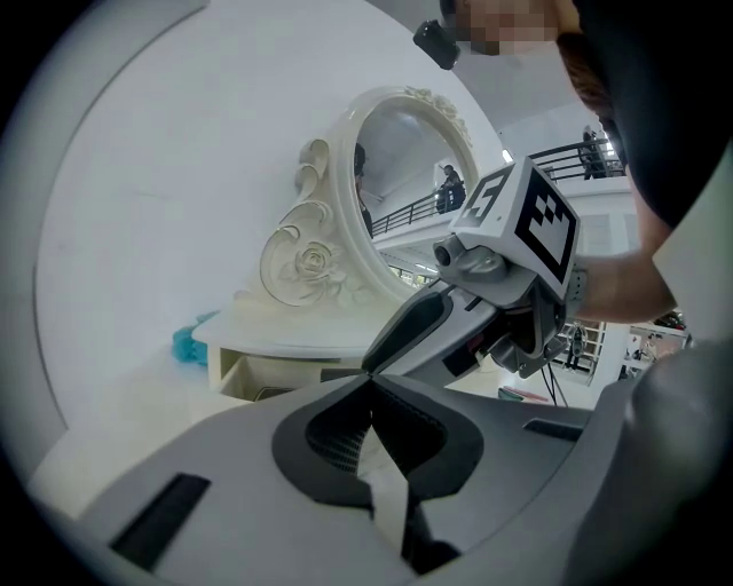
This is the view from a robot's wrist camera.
### What's the straight distance from the surface at 249,284 over to the surface at 481,200 (m)?
About 0.31 m

### Estimate the distance between the camera and the surface at 352,160. Give it in m.
About 0.28 m

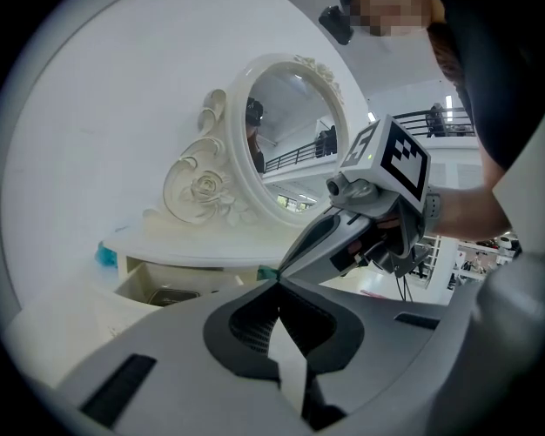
### What's the straight distance from the surface at 362,160 over to the surface at 382,211 (m)?
About 0.05 m

### Estimate the distance between the camera and the surface at 362,160. Give it in m.
About 0.09 m

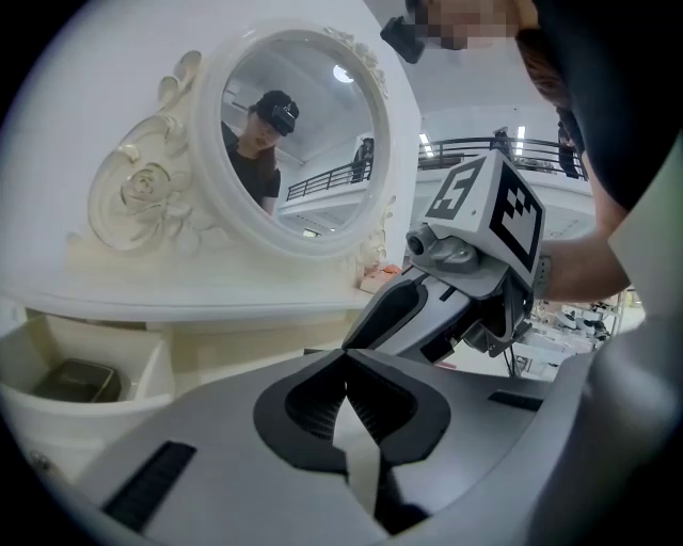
### What's the straight distance from the surface at 256,312 over to the surface at 384,293 (m)?
About 0.13 m

### Estimate the distance between the camera and the surface at 362,205. Give it in m.
About 0.45 m

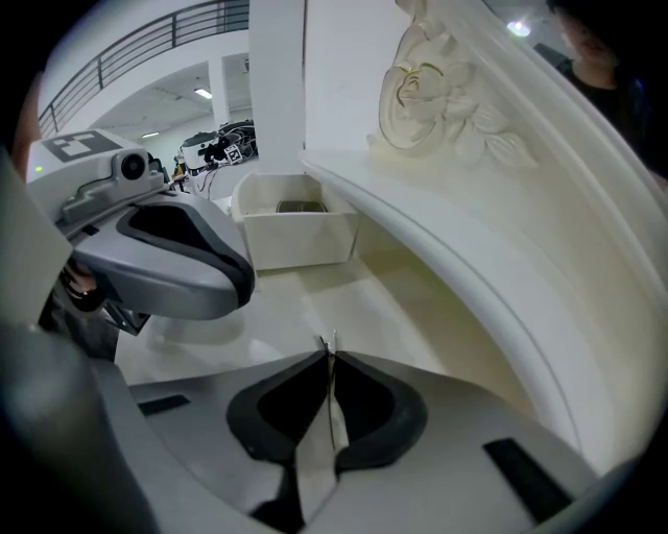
### What's the straight distance from the surface at 253,144 over to the surface at 429,137 (m)?
About 0.97 m

### Estimate the distance between the camera and the surface at 221,200. Give it in m.
About 0.31 m

